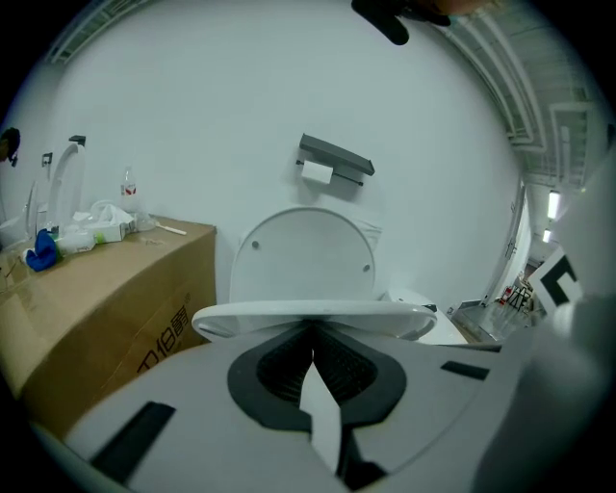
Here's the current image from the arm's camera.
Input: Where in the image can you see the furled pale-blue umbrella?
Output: Can't see any furled pale-blue umbrella.
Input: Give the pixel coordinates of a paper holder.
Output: (331, 159)
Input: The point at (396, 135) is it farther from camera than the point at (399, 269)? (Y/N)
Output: N.
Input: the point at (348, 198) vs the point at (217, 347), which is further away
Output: The point at (348, 198).
